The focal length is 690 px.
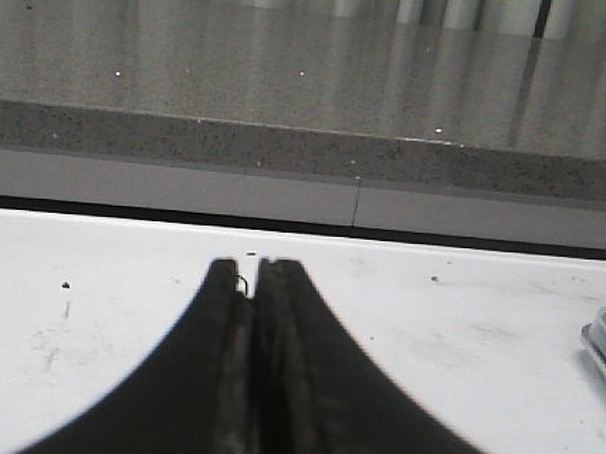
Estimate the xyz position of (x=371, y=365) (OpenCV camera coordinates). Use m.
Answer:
(0.008, 0.017, 0.088)

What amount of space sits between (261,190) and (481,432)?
0.886 feet

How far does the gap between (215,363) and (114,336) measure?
37.7 cm

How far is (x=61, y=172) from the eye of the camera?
1.889 feet

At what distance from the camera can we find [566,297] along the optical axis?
0.573m

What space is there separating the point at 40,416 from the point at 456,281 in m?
0.331

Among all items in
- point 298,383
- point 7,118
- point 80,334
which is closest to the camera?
point 298,383

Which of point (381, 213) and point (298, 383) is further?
point (381, 213)

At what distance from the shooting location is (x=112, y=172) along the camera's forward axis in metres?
0.579

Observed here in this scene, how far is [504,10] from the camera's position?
1047mm

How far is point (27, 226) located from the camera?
55.4 cm

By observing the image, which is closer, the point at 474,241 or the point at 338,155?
the point at 338,155

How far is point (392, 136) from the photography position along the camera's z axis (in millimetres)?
578

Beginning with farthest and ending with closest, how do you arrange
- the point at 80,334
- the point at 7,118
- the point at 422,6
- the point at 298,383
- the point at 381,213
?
the point at 422,6, the point at 381,213, the point at 7,118, the point at 80,334, the point at 298,383

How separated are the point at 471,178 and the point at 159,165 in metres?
0.263

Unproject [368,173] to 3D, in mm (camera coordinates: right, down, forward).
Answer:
(55, -45, 588)

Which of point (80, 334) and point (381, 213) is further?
point (381, 213)

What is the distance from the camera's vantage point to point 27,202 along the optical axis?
58.9 cm

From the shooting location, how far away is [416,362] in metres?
0.465

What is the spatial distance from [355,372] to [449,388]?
0.379 metres

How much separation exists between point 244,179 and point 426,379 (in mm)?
231

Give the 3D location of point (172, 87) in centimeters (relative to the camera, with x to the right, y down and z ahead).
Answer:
(-12.0, -12.8, 62.3)

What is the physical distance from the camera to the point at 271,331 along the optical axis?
10.5 centimetres
